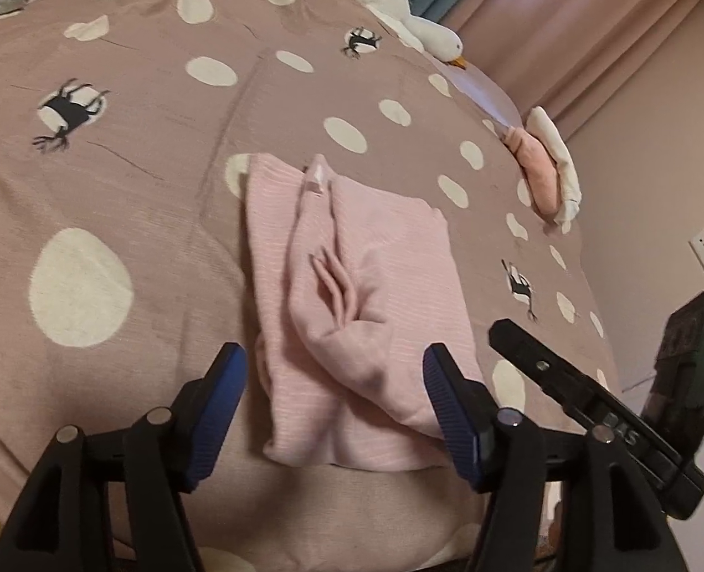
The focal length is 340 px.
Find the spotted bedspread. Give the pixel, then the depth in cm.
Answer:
(78, 134), 18.3 cm

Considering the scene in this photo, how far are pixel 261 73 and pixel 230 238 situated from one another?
0.969 feet

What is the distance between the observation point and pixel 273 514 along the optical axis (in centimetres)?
15.1

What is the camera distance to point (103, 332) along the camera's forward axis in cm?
14.4

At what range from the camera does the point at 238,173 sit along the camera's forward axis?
26.6cm

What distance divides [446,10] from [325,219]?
134.1cm

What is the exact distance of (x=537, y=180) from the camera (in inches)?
27.42

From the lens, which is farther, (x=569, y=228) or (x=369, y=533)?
(x=569, y=228)

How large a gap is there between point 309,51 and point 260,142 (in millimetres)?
322

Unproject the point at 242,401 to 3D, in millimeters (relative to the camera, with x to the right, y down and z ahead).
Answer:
(-60, 65, 175)

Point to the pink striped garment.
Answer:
(366, 300)

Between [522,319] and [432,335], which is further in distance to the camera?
[522,319]

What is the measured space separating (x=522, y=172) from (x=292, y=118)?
23.66 inches

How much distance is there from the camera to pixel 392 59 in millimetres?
563

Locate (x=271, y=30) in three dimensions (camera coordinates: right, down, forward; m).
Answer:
(-0.134, -0.431, 0.445)

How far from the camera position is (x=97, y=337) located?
141 mm

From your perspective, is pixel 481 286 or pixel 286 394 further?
pixel 481 286

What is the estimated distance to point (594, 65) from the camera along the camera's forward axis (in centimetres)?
105.1

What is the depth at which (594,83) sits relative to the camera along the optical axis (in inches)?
44.28
